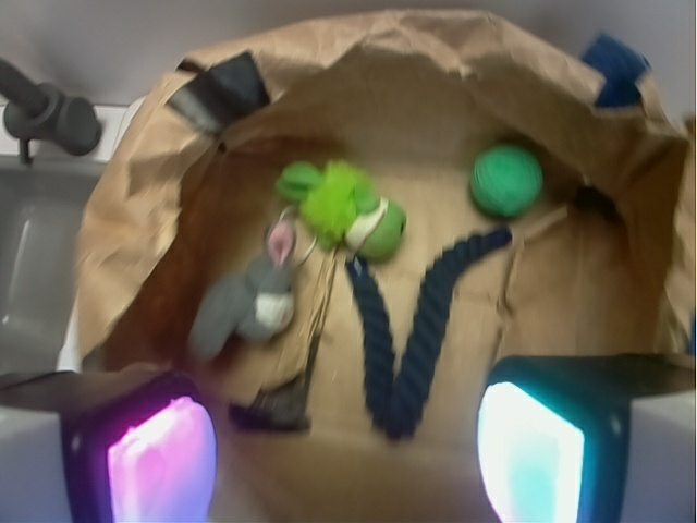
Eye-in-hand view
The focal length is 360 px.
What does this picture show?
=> It shows a robot gripper's view down into a container lined with brown paper, with plush toys, a ball and a rope inside.
Find the depth of the green ball at pixel [506, 180]. No need to be exact. Answer in a sentence.
=> Relative to the camera, the green ball at pixel [506, 180] sits at a depth of 20 cm.
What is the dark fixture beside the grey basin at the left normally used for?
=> Running water into the basin.
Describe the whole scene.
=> A paper-lined container, seen from above, holds a few soft toys and other small items, including a green plush, a grey plush animal, a green ball and a dark blue twisted rope. Two gripper fingers, one glowing pink and purple and the other glowing cyan, reach in from the bottom corners. Part of a grey basin with a dark tap is visible at the left.
